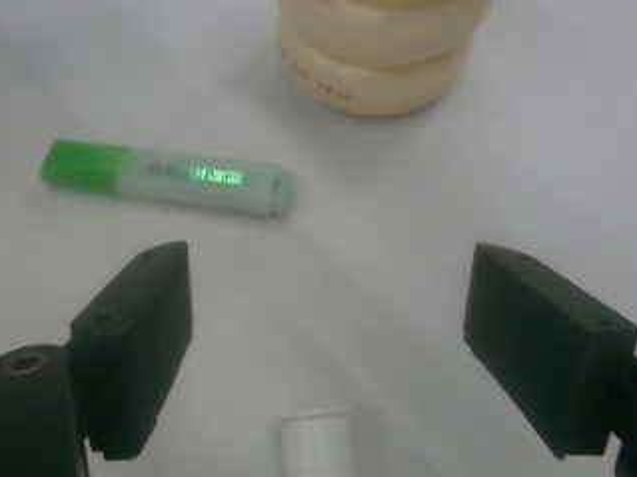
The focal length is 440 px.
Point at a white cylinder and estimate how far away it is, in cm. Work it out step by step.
Pixel: (314, 430)
Edges: (282, 444), (350, 444)
Span in the image = 350 − 282 = 68 px
True span ≈ 2.3 cm
Distance = focal length × true span / span in the image = 440 × 2.3 / 68 = 14.9 cm
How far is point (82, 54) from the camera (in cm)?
25.8
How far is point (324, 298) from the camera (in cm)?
19.0
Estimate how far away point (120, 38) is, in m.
0.263
